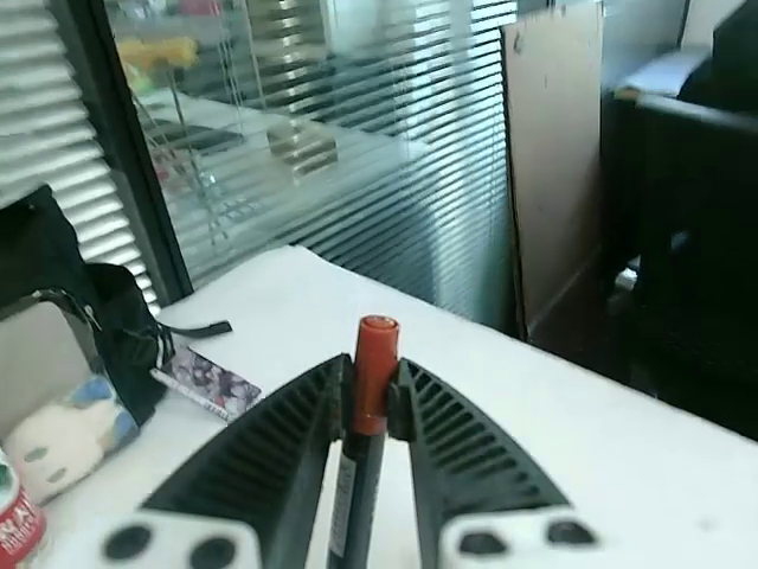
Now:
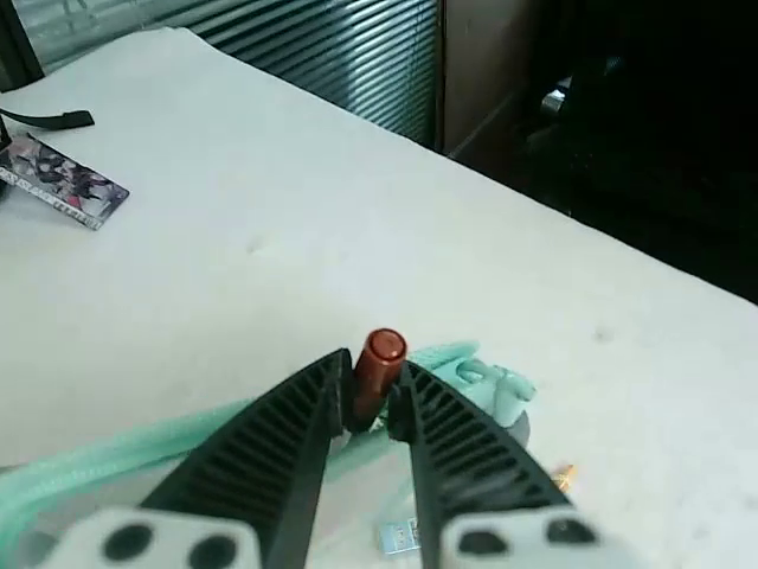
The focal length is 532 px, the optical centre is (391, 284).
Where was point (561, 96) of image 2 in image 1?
[633, 275]
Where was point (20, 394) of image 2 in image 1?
out of view
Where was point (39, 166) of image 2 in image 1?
[194, 373]
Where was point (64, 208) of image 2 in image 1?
[212, 407]
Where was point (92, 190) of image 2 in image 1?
[233, 390]
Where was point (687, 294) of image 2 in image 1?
out of view
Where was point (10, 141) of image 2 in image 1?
[174, 353]
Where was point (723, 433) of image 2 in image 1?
out of view
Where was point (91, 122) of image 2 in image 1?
[229, 329]
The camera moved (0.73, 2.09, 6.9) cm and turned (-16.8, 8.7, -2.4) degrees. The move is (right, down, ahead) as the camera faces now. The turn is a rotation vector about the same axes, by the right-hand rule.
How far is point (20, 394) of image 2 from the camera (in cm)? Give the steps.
Same point in image 1: out of view, so can't triangulate
Depth by eye: about 34.1 cm
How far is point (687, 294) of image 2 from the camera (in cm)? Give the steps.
Same point in image 1: out of view, so can't triangulate
Depth by eye: about 43.8 cm
